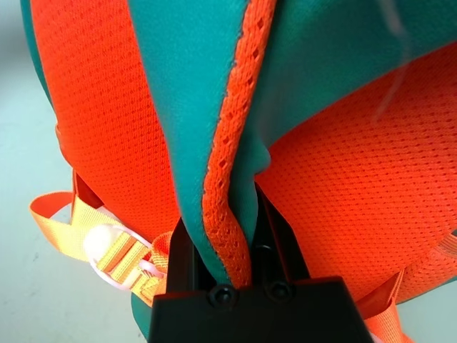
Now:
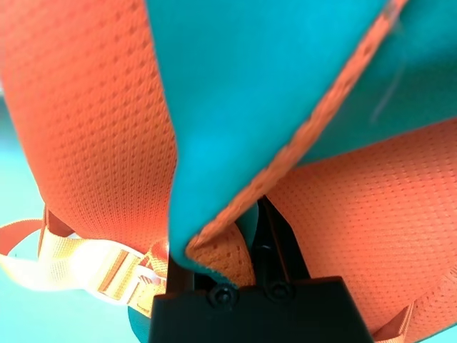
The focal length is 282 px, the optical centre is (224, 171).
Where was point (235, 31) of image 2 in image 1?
out of view
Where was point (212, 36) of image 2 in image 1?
out of view
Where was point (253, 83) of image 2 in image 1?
out of view
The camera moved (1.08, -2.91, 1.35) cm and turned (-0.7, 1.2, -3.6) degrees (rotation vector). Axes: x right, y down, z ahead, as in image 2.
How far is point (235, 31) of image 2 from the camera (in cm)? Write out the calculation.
In image 1: out of view, so can't triangulate
Estimated depth ≈ 5.7 cm
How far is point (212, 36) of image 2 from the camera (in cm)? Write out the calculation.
In image 1: out of view, so can't triangulate
Estimated depth ≈ 5.9 cm
